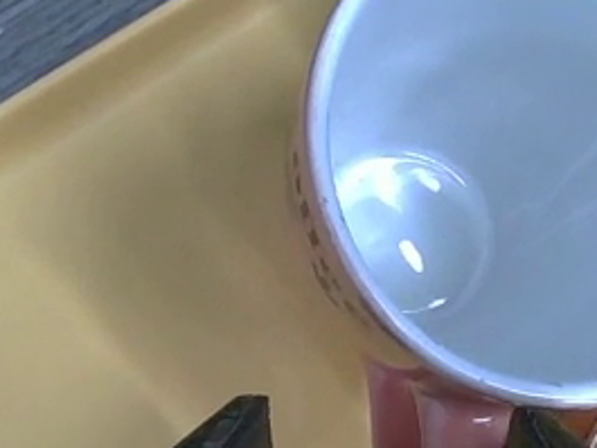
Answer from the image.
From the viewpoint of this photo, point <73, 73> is 0.186 meters away.
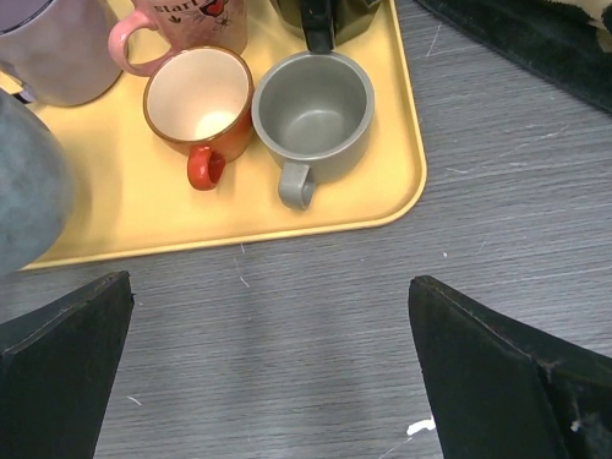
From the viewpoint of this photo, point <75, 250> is 0.306 meters away.
